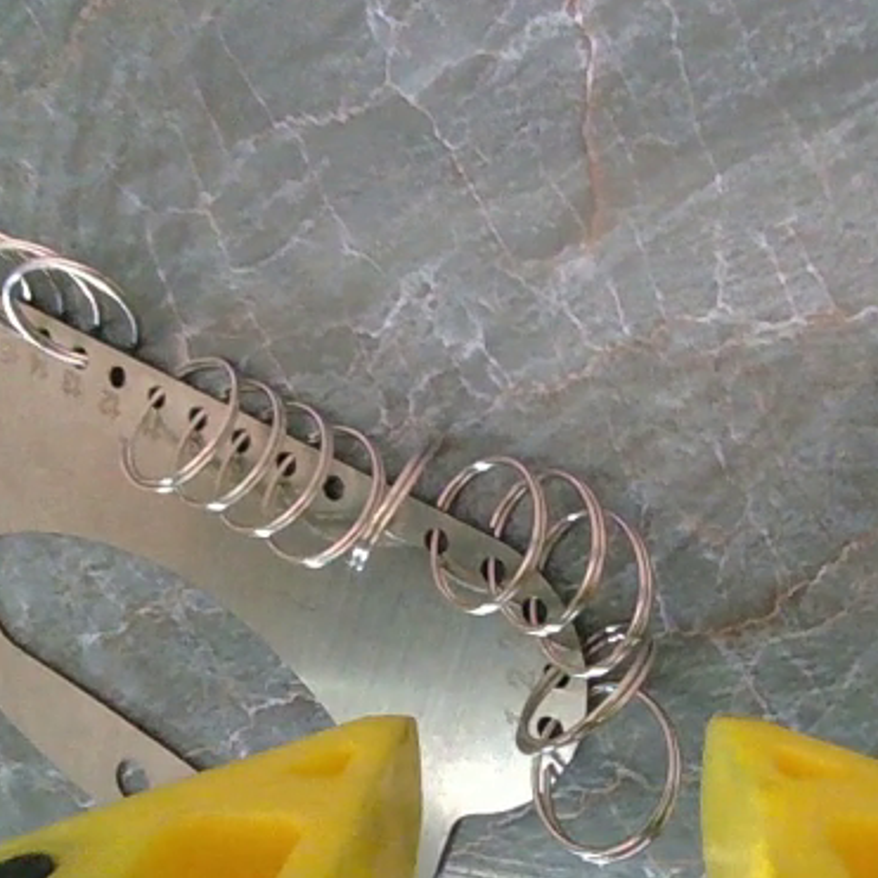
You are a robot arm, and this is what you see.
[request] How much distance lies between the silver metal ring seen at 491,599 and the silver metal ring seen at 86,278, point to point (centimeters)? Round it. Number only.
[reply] 10
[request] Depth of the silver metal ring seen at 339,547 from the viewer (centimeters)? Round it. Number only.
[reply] 15
